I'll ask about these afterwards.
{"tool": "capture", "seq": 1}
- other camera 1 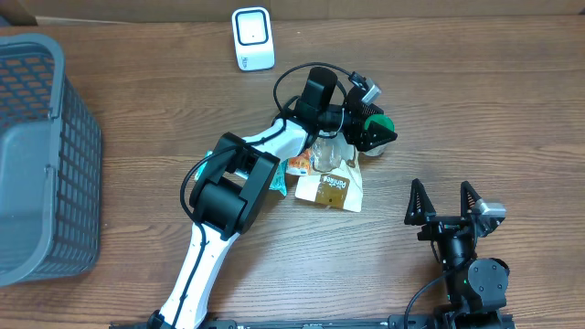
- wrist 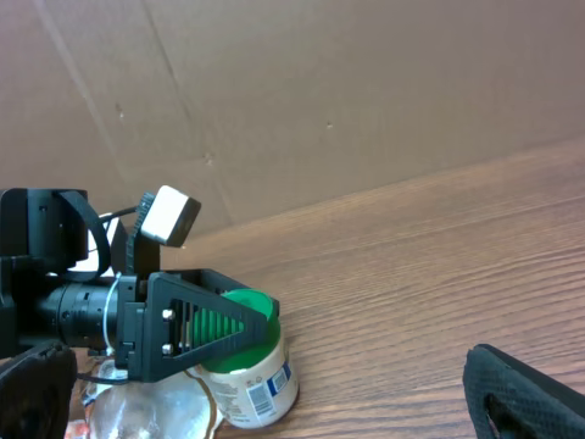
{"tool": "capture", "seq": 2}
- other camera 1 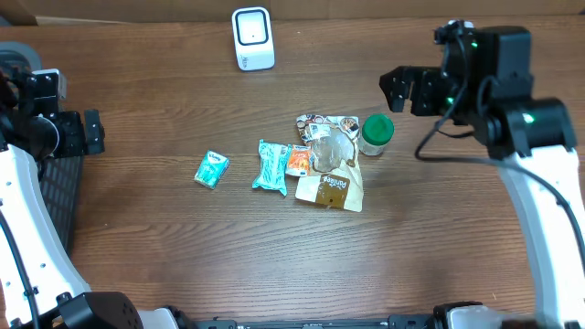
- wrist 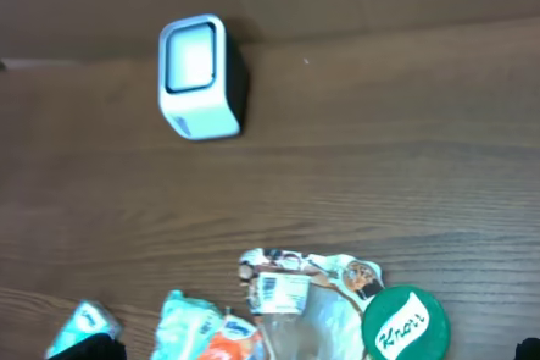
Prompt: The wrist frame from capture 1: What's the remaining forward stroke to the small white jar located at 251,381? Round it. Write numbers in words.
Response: thirteen centimetres

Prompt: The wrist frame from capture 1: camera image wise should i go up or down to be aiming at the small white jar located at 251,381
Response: down

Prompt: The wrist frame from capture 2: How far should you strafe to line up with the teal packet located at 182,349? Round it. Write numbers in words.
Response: fifteen centimetres to the left

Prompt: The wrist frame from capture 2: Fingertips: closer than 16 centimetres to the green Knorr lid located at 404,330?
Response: nope

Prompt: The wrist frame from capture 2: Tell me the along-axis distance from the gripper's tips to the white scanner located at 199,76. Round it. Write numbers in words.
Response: forty-one centimetres

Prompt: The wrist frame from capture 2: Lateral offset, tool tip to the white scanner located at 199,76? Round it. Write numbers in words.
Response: fifteen centimetres to the left

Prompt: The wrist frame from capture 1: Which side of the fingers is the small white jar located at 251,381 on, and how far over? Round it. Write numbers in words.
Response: two centimetres to the left

